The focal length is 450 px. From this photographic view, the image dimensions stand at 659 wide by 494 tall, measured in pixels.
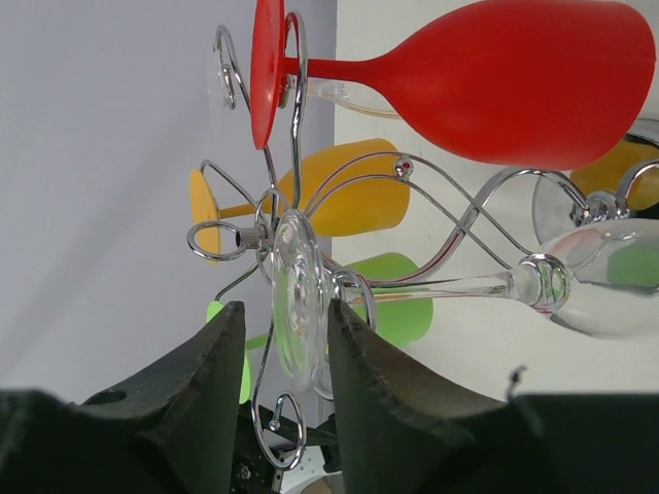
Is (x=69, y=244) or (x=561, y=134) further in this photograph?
(x=69, y=244)

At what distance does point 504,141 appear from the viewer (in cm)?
21.5

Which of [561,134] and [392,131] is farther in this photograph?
[392,131]

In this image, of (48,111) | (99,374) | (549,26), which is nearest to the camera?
(549,26)

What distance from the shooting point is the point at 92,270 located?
2.451 ft

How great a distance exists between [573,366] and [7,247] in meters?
0.807

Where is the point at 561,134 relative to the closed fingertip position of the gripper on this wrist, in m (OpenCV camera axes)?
(0.121, -0.071, 0.067)

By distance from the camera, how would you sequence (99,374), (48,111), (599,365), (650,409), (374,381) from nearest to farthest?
(650,409) < (374,381) < (599,365) < (48,111) < (99,374)

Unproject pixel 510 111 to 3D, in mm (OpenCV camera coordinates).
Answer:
(81, -61, 207)

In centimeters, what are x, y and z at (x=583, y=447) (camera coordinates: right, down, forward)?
(1.7, 1.4, 3.2)

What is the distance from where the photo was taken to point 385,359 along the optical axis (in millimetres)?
91

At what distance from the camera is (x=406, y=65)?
8.10 inches

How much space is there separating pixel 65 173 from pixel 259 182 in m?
0.338

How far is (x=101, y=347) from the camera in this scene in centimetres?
78.6

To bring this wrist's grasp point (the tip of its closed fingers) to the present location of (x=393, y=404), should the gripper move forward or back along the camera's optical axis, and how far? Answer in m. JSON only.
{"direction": "back", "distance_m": 0.082}

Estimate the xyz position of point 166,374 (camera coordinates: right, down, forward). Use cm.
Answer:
(-3.1, 2.4, 8.1)

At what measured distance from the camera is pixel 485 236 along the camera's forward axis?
21.47 inches

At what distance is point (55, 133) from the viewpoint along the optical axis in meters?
0.673

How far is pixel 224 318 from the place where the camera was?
0.117 m

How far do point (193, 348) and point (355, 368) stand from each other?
3.6cm

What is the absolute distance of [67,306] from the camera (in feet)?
2.436

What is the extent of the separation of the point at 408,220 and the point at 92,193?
1.713ft

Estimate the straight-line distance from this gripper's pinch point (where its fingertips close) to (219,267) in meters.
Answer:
0.733

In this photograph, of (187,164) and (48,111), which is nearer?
(48,111)

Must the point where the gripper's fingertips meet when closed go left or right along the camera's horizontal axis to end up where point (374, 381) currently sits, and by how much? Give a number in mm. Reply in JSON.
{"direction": "right", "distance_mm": 22}

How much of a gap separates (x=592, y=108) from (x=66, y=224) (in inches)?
29.70

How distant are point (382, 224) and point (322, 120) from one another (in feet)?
1.775
